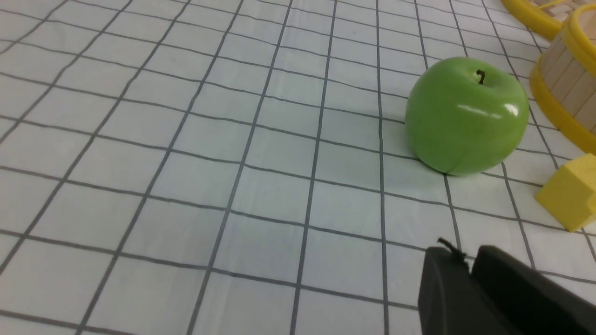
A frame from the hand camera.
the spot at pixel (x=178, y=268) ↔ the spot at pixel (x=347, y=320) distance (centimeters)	9
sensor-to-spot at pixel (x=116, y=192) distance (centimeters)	24
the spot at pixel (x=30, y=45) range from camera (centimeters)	32
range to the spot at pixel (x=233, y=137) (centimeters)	29
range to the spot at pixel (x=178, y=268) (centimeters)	22
